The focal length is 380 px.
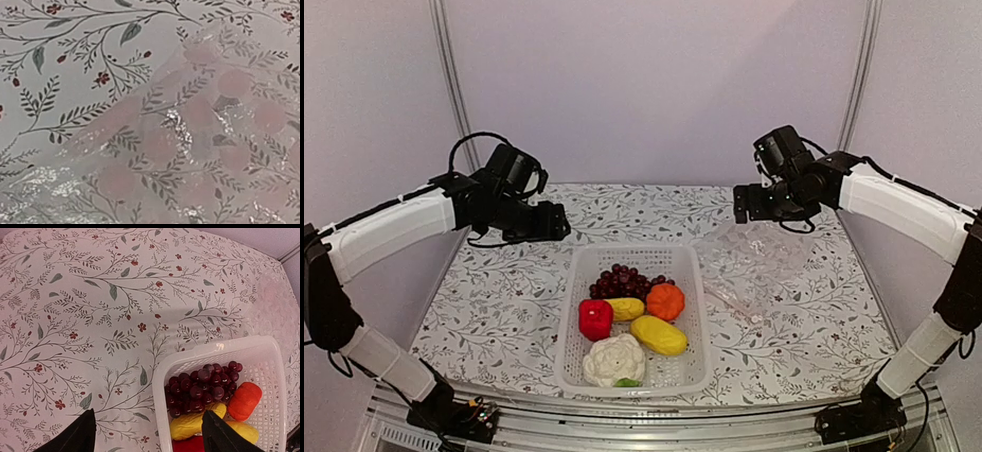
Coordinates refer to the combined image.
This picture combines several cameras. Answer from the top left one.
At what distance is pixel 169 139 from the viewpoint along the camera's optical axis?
1.083 ft

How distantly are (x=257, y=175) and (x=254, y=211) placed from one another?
3.3cm

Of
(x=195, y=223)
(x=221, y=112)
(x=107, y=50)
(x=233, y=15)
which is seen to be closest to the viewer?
(x=195, y=223)

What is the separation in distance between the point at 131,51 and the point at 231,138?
129 millimetres

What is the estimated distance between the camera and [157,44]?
1.226ft

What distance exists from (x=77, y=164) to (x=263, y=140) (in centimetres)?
16.9

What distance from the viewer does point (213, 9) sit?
397 millimetres

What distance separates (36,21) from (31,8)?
22mm

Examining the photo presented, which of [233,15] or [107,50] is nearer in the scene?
[107,50]

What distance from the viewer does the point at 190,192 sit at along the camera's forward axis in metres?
0.311

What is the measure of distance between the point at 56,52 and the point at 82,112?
7.4 cm

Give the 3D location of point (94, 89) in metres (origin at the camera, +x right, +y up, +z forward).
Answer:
(-0.052, 0.021, 0.348)

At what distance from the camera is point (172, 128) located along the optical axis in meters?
0.335

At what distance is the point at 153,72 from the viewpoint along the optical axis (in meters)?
0.359

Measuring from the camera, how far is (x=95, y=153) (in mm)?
322

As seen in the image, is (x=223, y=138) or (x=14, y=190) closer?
(x=14, y=190)

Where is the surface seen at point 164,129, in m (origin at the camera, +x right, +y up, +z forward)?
(0.013, -0.016, 0.334)

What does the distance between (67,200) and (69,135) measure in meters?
0.059

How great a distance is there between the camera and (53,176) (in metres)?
0.311

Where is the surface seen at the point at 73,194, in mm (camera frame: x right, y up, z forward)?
(-65, -70, 305)

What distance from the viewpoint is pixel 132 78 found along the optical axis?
0.355 metres

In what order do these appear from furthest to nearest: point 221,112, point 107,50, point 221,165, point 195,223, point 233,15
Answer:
point 233,15, point 107,50, point 221,112, point 221,165, point 195,223

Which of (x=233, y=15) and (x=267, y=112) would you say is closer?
(x=267, y=112)
